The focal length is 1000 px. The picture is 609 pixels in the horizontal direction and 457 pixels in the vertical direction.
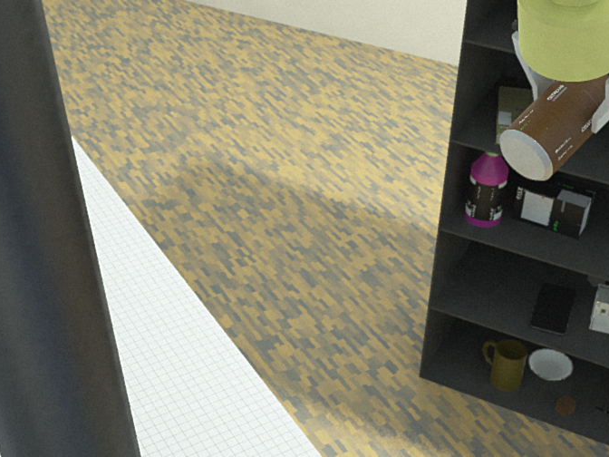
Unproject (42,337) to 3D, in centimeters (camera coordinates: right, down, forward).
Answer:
(-13.5, 5.6, 51.6)

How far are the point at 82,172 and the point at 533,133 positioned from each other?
71.2 cm

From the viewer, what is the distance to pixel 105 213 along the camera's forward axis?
1255 millimetres

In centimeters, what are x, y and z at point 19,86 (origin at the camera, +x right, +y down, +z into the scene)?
(-12.4, -6.2, 43.6)

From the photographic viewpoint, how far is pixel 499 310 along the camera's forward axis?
204.8cm

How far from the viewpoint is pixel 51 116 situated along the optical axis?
46.2 cm

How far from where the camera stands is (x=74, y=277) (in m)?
0.512

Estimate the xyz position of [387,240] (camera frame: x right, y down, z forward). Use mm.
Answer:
(213, 31, 2572)

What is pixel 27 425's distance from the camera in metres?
0.554

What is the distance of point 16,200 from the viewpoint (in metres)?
0.463

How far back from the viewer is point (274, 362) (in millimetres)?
2200

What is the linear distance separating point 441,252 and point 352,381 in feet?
1.187

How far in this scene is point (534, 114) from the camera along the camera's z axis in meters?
0.814

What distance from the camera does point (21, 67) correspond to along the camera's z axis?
433mm

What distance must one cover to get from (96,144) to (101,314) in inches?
95.94
